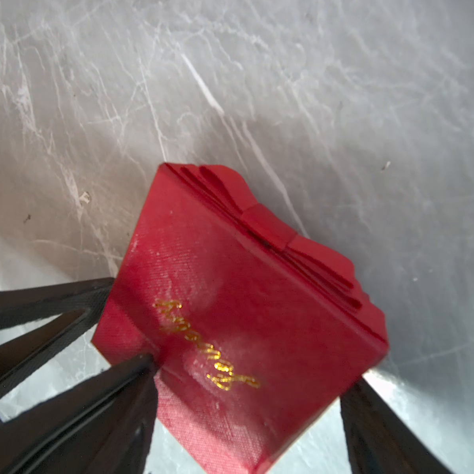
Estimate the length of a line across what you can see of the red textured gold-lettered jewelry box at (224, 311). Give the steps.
Physical size ≈ 8.1 cm
Opposite edges: (138, 221), (322, 412)
Size in pixels = sqrt((322 - 138)^2 + (412 - 221)^2) = 265 px
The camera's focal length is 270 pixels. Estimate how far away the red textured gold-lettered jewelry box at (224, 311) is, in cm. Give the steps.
Distance = focal length * physical size / size in pixels = 270 * 8.1 / 265 = 8.3 cm
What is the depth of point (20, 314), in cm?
9.2
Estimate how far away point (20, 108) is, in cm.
16.1
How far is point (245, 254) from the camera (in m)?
0.08
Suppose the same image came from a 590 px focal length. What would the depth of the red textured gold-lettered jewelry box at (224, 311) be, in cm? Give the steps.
Distance = focal length * physical size / size in pixels = 590 * 8.1 / 265 = 18.0 cm
